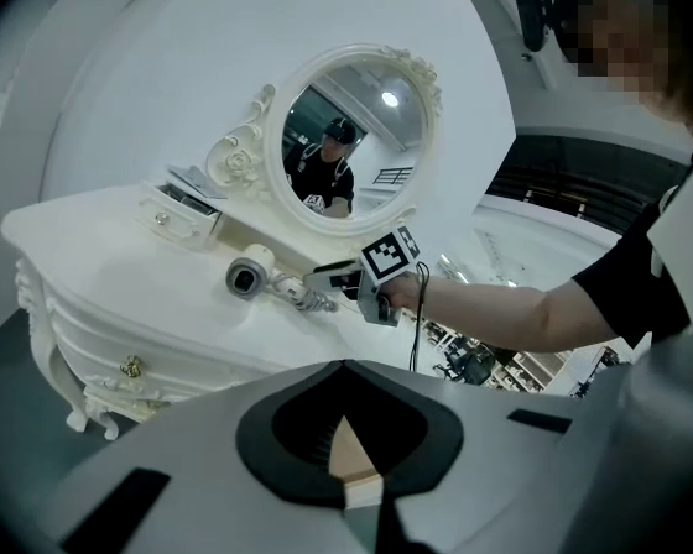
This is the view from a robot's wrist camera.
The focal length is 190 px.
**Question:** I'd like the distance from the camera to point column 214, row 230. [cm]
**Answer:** 38.4 centimeters

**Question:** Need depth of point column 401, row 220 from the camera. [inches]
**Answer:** 26.0 inches

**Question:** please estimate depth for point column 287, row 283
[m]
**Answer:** 0.375 meters

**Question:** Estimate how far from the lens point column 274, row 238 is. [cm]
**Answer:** 43.4 centimeters

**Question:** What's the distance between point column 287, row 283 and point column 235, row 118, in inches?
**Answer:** 18.3 inches

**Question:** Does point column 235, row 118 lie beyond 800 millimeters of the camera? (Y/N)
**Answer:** N

